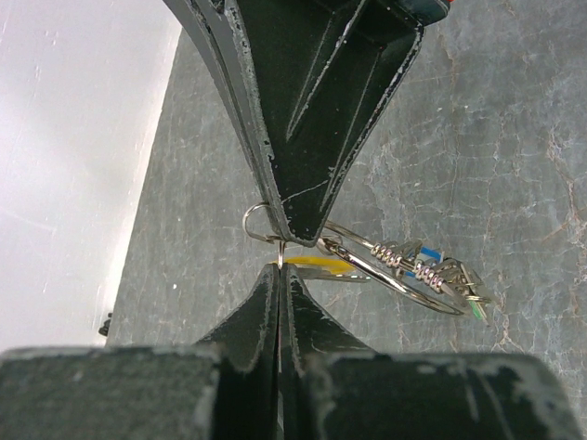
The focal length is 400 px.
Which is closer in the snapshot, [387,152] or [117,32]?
[387,152]

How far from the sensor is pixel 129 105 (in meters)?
0.672

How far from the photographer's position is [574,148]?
305 mm

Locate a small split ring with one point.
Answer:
(257, 221)

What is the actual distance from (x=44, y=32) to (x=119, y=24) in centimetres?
11.9

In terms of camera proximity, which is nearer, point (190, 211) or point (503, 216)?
point (503, 216)

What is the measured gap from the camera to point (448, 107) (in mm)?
371

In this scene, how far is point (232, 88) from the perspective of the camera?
12.5cm

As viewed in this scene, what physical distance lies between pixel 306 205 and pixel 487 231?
9.82 inches

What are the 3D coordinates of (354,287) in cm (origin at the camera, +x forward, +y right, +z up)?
(39.5, 5.9, -6.6)

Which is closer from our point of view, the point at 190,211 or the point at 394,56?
the point at 394,56

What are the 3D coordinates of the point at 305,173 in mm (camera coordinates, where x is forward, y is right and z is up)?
(134, 4, 16)

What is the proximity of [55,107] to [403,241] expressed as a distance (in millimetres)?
535

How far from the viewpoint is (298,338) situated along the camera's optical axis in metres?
0.080

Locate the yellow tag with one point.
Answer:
[322,265]

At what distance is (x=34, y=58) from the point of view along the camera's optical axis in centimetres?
55.8

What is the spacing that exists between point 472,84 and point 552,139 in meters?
0.086

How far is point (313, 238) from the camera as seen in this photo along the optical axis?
13.9cm

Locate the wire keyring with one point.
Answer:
(401, 276)

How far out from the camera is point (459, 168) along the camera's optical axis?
35.5 centimetres
